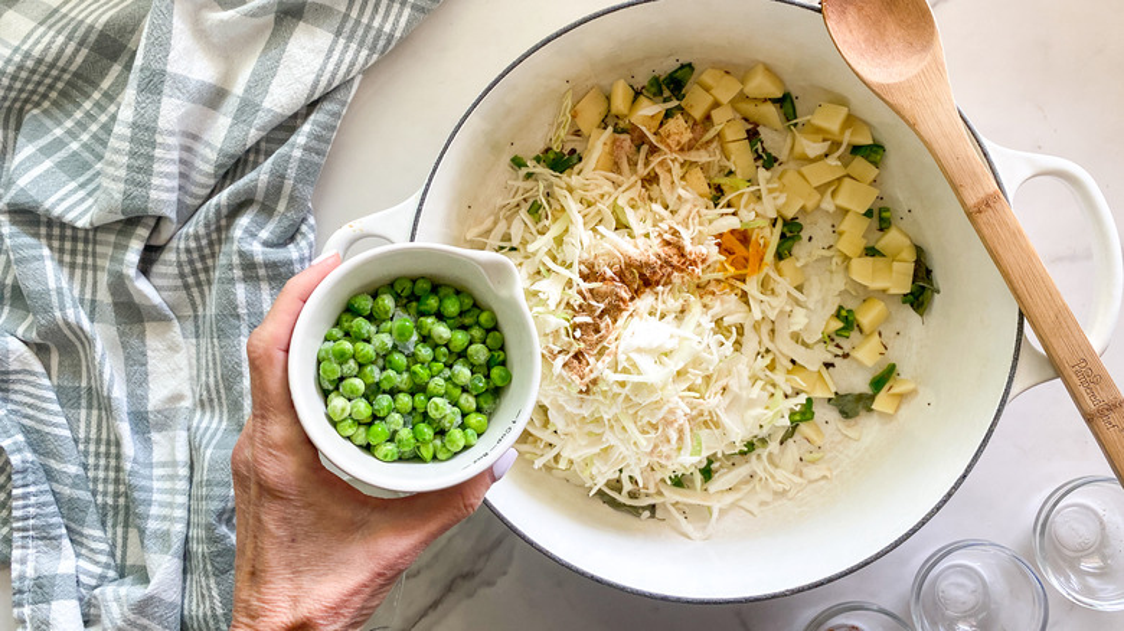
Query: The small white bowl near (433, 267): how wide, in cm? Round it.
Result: 10
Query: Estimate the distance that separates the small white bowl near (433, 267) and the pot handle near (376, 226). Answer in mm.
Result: 58
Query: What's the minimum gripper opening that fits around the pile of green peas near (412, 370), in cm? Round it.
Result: 7
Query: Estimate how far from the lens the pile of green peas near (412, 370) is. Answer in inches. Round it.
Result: 21
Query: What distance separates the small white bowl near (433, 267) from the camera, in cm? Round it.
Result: 57
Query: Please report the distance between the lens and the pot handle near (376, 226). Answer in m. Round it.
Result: 0.61
